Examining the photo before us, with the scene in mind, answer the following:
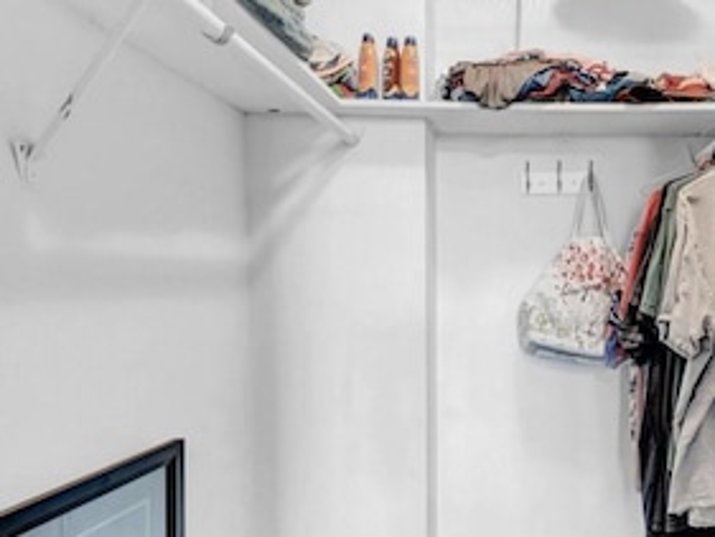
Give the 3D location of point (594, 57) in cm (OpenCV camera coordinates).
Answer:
(80, -72, 211)

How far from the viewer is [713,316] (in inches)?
51.5

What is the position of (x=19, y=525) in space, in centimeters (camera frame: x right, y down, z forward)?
(-50, 41, 116)

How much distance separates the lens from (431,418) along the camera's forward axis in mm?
2087

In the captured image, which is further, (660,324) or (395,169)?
(395,169)

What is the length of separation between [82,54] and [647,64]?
162 centimetres

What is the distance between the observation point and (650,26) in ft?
6.74

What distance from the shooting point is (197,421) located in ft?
5.80

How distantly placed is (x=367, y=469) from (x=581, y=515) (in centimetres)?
74

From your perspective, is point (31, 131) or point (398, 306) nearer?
point (31, 131)

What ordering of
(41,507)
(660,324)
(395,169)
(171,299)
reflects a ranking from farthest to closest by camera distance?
(395,169) > (171,299) > (660,324) > (41,507)

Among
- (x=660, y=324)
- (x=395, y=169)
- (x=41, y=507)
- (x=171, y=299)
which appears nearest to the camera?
(x=41, y=507)

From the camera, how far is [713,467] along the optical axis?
4.33 ft

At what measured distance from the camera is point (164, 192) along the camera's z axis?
167 centimetres

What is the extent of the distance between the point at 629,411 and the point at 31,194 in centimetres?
168

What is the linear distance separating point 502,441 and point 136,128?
138cm

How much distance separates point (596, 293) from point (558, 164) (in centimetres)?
47

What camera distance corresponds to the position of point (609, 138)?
203 cm

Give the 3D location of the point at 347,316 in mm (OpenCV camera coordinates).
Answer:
(-10, 151, 2035)

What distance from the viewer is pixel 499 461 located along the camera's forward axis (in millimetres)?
2095

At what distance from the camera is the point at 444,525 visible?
2.13 m

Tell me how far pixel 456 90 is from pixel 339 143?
39 cm

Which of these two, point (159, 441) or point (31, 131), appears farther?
point (159, 441)
